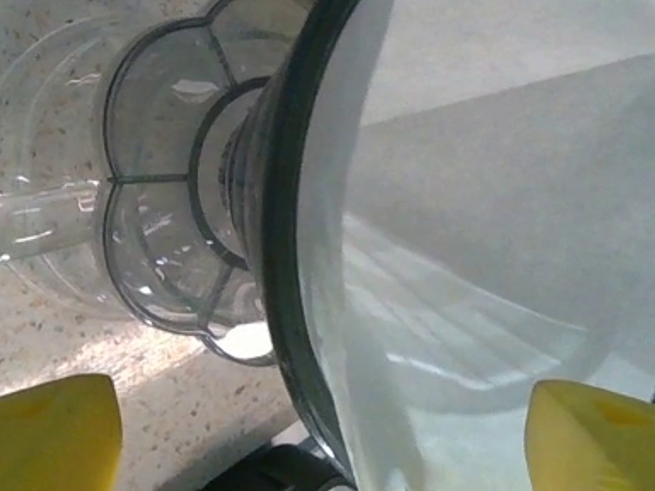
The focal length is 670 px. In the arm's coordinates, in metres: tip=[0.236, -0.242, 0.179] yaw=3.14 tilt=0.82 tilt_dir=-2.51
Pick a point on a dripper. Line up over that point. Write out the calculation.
Dripper: at (176, 179)
Spot straight below the gripper: (321, 413)
Error right in the picture: about 0.014 m (measured parallel to the ground, though from here the point appears left of the landing spot)
Error up in the picture: about 0.031 m
Picture right, in the arm's axes = (cos(yaw), sin(yaw)) = (cos(3.14), sin(3.14)) = (-1.000, 0.002)
Picture up, in the arm's axes = (-sin(yaw), cos(yaw)) = (-0.002, -1.000)
Move = error right * picture right + error up * picture up = 0.014 * (-1.000, 0.002) + 0.031 * (-0.002, -1.000) = (-0.014, -0.031) m
Target = tip + move = (0.236, -0.242) + (-0.014, -0.031) = (0.222, -0.273) m
Distance to move = sqrt((-0.014)^2 + (-0.031)^2) = 0.034 m
Lined up before moving (within 0.02 m)? 0.034 >= 0.02, so no
